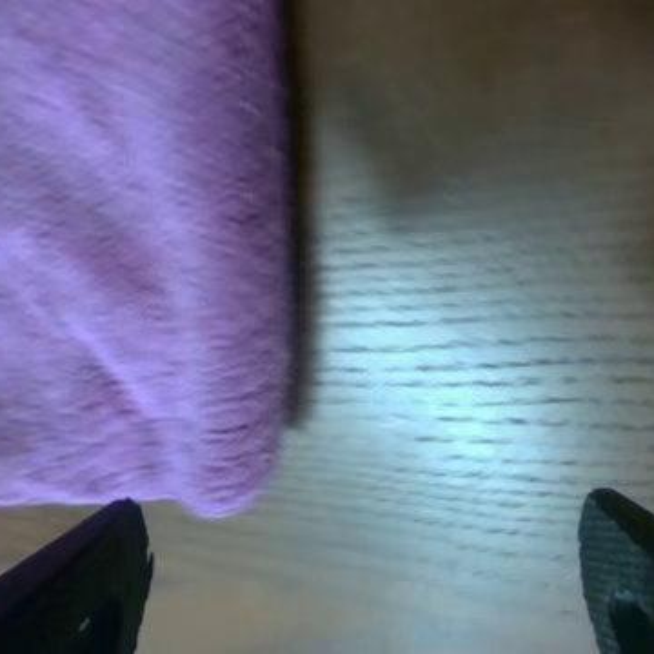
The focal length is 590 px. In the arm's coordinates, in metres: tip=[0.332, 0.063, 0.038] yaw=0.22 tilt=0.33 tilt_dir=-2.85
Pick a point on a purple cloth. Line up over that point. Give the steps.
Purple cloth: at (35, 284)
Spot straight below the gripper: (424, 378)
Gap right in the image ≈ -0.112 m
Gap up in the image ≈ 0.010 m
Image right, in the arm's axes = (cos(yaw), sin(yaw)) = (cos(0.22), sin(0.22)) = (0.976, 0.218)
Image up, in the arm's axes = (-sin(yaw), cos(yaw)) = (-0.218, 0.976)
Move = gap right × image right + gap up × image up = -0.112 × (0.976, 0.218) + 0.010 × (-0.218, 0.976) = (-0.111, -0.015) m
Goal = tip + move = (0.332, 0.063) + (-0.111, -0.015) = (0.221, 0.048) m
Distance to move = √((-0.111)² + (-0.015)²) = 0.112 m
Lined up already (within 0.02 m)? 0.112 ≥ 0.02, so no
